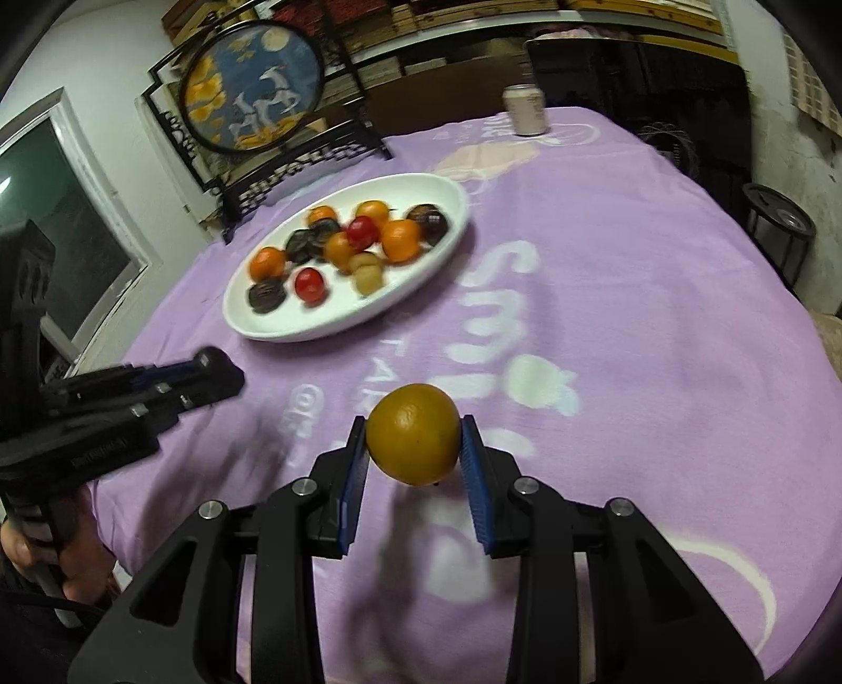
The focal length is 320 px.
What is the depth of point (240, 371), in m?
0.157
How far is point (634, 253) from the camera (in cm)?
19.3
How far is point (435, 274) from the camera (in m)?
0.253
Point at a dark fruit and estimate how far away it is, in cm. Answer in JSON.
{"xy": [267, 295], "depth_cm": 27.6}
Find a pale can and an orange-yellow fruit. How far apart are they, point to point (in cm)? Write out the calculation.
Pale can: at (524, 100), depth: about 38.6 cm
Orange-yellow fruit: at (413, 431), depth: about 10.1 cm
Offset in the image plane: about 45.0 cm
Depth offset = 38.6 - 10.1 = 28.5 cm
Total distance = sqrt(offset in the image plane^2 + depth offset^2) = sqrt(45.0^2 + 28.5^2) = 53.3 cm
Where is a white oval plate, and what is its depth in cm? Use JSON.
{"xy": [408, 276], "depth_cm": 20.6}
